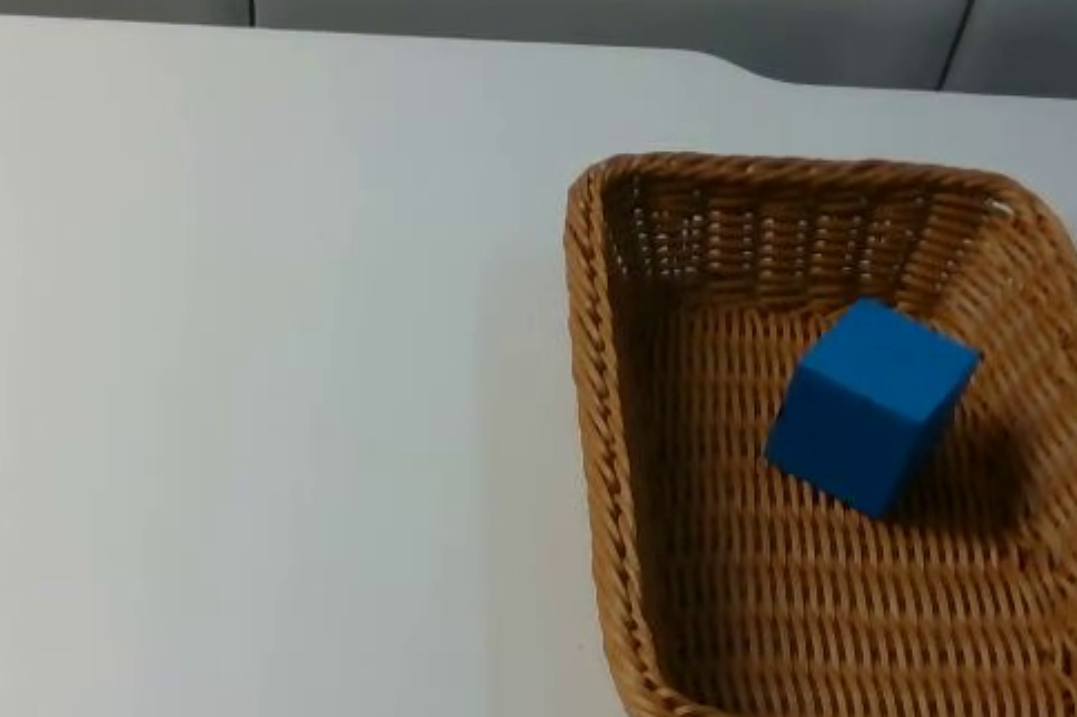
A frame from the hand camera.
In a horizontally flipped, selfie-style version of this photo, is the basket near <817, 655> on the left or right?
left
After a quarter turn to the left, which edge would the blue cube near <875, 388> be closer to, the bottom or top?
top
